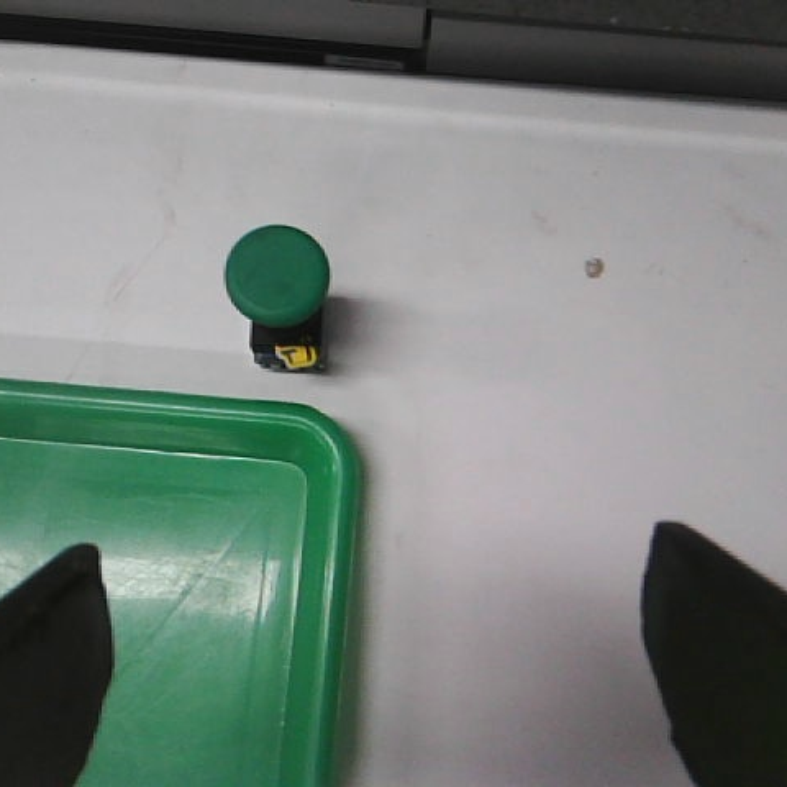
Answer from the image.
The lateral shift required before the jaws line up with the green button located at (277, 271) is 3.7 centimeters to the left.
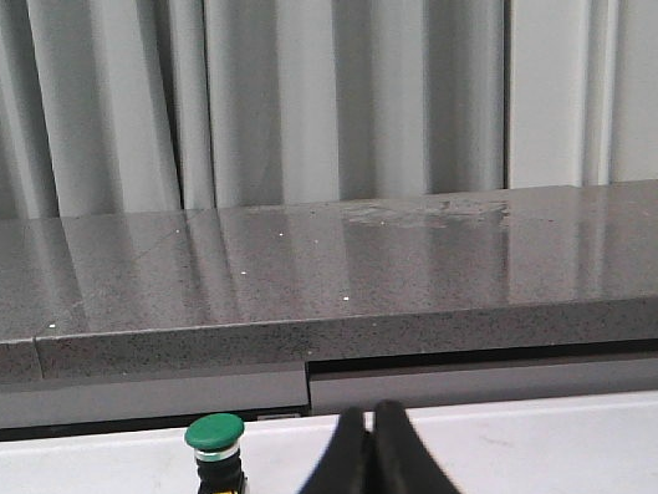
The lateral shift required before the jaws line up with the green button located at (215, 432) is 10.3 centimeters to the left.
